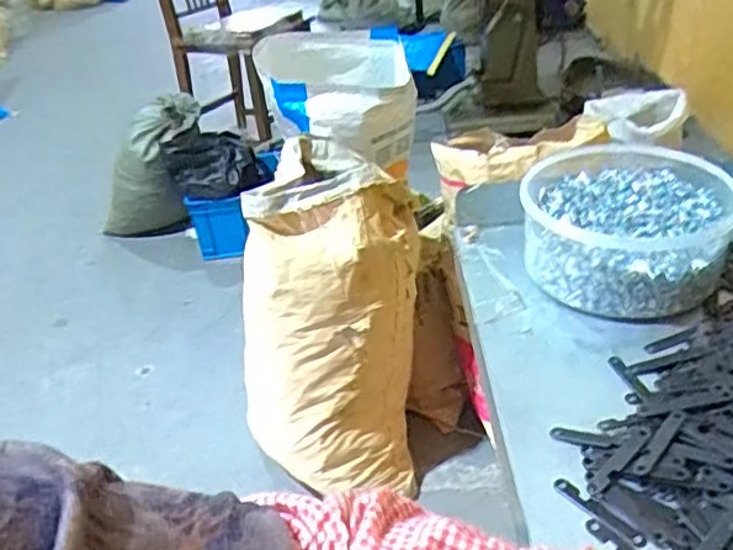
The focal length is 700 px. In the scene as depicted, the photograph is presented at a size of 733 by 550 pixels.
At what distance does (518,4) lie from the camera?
2735 mm

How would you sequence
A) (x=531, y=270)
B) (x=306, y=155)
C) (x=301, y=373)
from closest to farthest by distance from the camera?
(x=531, y=270), (x=301, y=373), (x=306, y=155)

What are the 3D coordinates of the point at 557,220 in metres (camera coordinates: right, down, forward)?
(0.141, -0.041, 0.517)

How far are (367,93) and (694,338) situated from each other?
117.4 centimetres

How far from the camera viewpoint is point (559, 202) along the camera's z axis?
0.535 m

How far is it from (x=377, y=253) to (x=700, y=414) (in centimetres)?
86.9

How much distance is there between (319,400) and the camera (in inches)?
50.64

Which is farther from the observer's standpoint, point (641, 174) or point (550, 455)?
point (641, 174)

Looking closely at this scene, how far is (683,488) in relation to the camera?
0.354 m

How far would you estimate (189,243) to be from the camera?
2.423m

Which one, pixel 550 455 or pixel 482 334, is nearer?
pixel 550 455

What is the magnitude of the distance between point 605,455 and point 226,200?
1892 millimetres

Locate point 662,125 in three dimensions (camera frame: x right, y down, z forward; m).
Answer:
(0.875, -0.443, 2.065)

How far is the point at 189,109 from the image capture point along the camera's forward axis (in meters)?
2.500

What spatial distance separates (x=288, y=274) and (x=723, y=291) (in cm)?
80.7

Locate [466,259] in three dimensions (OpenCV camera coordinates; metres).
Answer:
(0.082, -0.013, 0.580)

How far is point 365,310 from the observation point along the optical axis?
124.8 cm

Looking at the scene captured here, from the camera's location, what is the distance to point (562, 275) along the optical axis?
1.632ft

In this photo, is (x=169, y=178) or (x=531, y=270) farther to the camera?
(x=169, y=178)

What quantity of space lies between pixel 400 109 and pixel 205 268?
3.101 ft

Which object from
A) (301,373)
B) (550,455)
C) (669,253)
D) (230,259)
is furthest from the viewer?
(230,259)

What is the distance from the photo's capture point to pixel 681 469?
36.2 cm

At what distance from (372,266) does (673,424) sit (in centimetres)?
86.7
